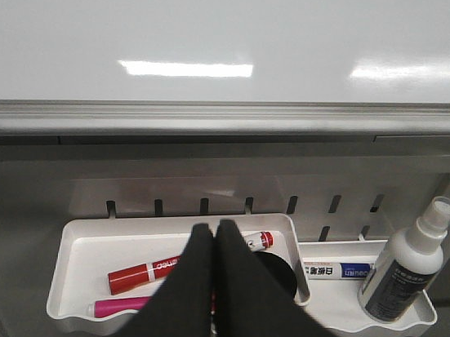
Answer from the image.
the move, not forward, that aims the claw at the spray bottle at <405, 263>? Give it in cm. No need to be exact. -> 15 centimeters right / 12 centimeters down
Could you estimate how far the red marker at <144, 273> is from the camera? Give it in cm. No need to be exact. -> 33 centimeters
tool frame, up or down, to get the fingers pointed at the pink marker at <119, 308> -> down
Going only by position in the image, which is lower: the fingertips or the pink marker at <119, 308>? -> the pink marker at <119, 308>
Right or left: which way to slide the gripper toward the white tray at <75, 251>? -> left
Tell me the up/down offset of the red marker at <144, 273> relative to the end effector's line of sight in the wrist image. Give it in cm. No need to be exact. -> 14 centimeters down
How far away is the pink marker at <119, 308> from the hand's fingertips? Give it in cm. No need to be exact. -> 22 centimeters
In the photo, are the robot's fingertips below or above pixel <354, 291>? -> above
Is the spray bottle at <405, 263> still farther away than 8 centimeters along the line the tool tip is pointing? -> yep
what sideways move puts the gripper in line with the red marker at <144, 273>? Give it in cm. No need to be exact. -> 6 centimeters left
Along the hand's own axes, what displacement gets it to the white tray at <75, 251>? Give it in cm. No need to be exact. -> 12 centimeters left / 14 centimeters down / 19 centimeters forward
